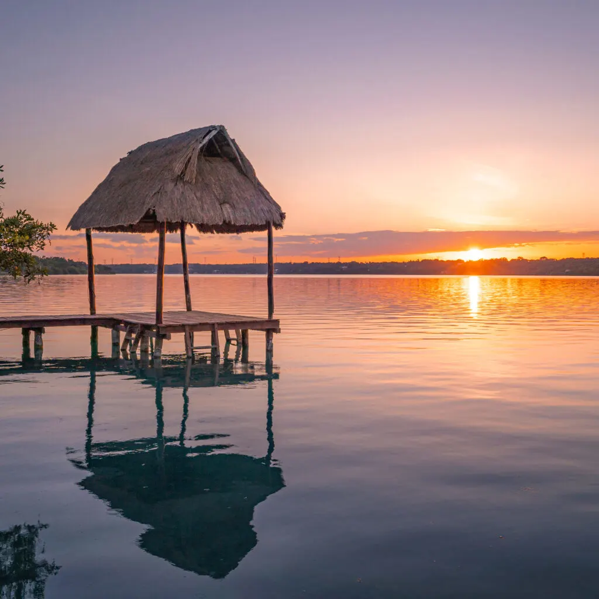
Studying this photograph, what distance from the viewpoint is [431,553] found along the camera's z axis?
18.5ft

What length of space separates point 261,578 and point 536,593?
2.16 meters

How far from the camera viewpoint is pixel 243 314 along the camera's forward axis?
106 ft

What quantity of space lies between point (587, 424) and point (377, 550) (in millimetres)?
6301

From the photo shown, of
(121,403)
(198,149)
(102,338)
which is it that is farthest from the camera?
(102,338)

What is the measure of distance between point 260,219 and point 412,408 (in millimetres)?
7893

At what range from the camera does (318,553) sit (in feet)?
18.4

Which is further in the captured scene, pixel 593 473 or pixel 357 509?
pixel 593 473

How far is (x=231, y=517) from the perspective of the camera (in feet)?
20.8

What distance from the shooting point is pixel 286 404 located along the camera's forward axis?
479 inches

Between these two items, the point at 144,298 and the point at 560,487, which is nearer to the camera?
the point at 560,487

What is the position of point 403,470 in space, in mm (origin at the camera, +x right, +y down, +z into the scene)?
(1287, 2121, 7984)

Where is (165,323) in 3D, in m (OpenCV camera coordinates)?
(-3.41, 0.62, 16.42)

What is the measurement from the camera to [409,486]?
7.36 m

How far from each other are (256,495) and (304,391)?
6676 mm

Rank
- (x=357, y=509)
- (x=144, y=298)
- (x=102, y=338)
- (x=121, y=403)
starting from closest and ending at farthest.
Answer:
(x=357, y=509) → (x=121, y=403) → (x=102, y=338) → (x=144, y=298)

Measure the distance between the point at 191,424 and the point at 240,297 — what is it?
4476 cm

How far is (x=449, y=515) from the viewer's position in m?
6.48

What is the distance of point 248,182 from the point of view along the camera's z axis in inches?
725

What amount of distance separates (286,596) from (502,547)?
208 centimetres

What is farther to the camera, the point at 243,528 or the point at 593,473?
the point at 593,473

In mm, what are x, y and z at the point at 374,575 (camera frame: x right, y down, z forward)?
(606, 2245, 5230)

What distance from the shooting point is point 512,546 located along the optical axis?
578cm
